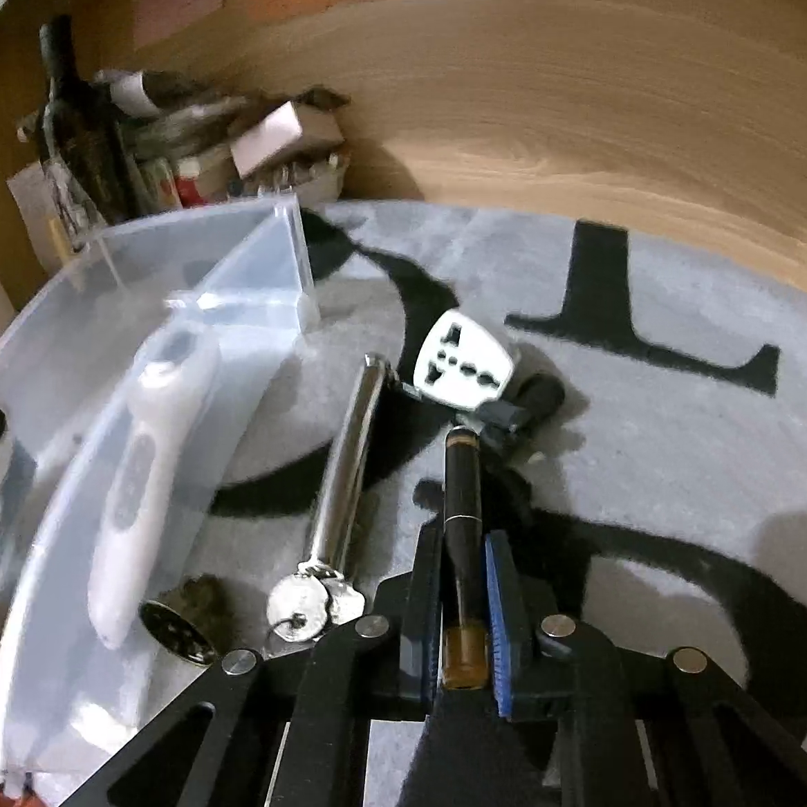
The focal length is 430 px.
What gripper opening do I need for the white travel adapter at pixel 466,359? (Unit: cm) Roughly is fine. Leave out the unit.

4

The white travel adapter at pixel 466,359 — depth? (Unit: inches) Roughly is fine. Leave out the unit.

7

